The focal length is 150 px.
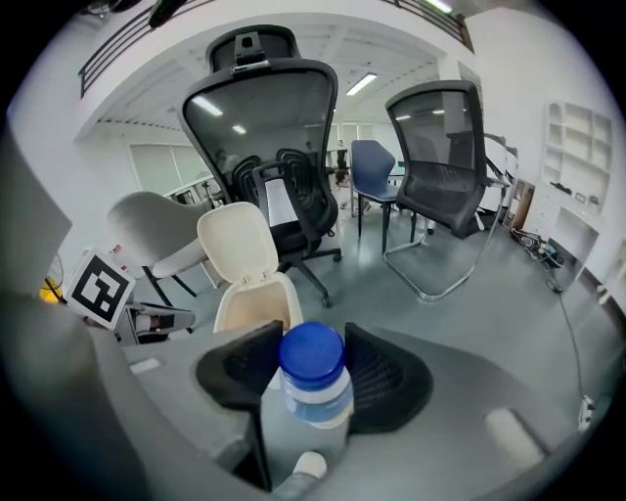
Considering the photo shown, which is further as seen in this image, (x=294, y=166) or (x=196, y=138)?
(x=294, y=166)

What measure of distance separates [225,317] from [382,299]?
2.465 ft

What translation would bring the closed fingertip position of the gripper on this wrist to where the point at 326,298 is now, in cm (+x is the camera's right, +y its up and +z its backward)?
(6.6, -20.9, -65.6)

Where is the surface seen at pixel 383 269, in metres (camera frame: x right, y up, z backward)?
(0.469, -0.136, -0.951)

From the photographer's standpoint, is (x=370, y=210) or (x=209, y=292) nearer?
(x=209, y=292)

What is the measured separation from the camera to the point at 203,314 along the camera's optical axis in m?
0.797

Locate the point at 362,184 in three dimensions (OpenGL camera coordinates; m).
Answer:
(0.385, 0.532, -1.116)

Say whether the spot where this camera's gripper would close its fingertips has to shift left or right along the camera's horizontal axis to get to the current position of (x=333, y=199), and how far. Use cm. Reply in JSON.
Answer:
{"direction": "right", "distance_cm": 8.4}

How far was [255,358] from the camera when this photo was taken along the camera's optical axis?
0.213 ft

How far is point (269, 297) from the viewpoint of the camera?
18.78 inches

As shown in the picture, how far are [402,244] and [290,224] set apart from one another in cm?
102.7

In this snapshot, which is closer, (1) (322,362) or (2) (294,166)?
(1) (322,362)

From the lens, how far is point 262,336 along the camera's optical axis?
71 mm

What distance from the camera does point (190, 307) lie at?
2.780 ft

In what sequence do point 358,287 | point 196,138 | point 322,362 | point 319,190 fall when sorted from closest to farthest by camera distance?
point 322,362
point 196,138
point 319,190
point 358,287

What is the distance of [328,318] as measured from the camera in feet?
2.348

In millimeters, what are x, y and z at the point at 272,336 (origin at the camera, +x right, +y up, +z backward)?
(-26, -52, -80)

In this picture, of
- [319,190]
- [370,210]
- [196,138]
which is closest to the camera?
[196,138]

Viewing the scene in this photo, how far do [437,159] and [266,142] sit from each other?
0.721m

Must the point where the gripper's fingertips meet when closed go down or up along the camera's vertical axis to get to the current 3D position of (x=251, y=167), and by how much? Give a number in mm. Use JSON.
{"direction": "up", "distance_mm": 349}

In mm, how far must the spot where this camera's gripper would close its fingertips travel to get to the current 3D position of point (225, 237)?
349

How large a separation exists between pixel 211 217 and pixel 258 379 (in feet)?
1.206

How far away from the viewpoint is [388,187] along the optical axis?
1098 millimetres

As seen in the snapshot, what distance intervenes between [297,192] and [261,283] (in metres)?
0.367

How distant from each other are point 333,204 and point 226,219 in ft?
1.394

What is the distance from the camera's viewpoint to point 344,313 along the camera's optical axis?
0.726 m

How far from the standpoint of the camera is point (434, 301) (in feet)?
2.193
